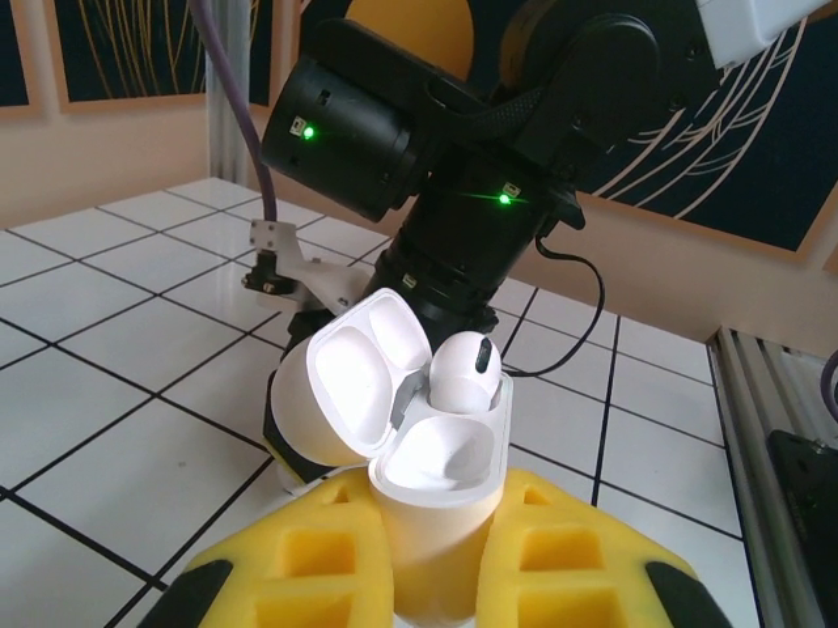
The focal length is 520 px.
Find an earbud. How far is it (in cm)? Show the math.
Position in the image: (466, 360)
Endpoints: (430, 372), (500, 372)
Apparent size = 500 - 430 = 70 px
Real size ≈ 1.5 cm
Distance = focal length × real size / apparent size = 520 × 1.5 / 70 = 11.1 cm
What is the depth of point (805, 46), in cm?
50.4
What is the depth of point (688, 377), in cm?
51.4
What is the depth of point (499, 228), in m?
0.221
